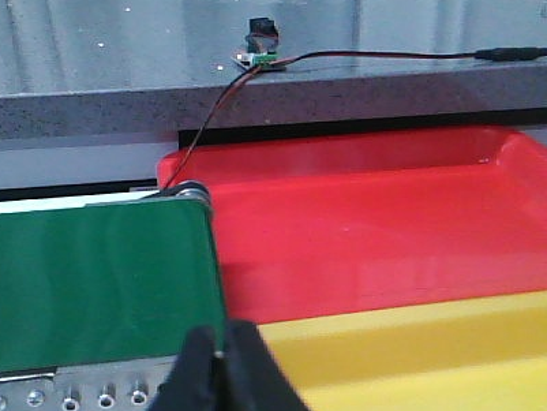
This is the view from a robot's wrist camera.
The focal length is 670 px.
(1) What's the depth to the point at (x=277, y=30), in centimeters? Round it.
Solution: 73 cm.
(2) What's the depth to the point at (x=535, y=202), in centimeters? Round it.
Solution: 57 cm.
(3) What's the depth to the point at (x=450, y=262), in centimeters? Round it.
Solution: 49 cm.
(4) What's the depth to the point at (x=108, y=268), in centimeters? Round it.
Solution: 35 cm.
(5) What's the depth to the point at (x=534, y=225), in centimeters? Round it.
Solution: 54 cm.
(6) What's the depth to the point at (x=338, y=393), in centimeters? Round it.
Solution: 37 cm.
